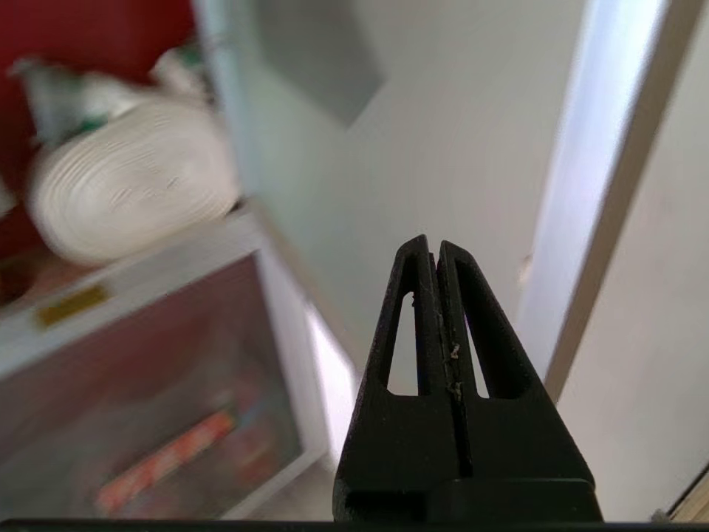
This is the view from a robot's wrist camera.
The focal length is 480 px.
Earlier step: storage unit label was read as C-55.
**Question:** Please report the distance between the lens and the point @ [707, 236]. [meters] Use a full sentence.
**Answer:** The range from the camera to the point @ [707, 236] is 0.350 m.

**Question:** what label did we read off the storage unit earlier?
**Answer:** The label read C-55.

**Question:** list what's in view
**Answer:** A black gripper, pale upright panels, a white-framed unit with a dark glassy front, a white coiled roll on top of it, and a red wall behind.

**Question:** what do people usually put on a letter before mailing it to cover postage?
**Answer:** A stamp

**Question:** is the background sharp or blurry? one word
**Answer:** Blurry

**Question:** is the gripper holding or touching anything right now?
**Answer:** No, the fingers are closed together with nothing between them.

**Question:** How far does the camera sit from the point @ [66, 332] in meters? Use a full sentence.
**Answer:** From the viewpoint of this photo, the point @ [66, 332] is 0.696 m away.

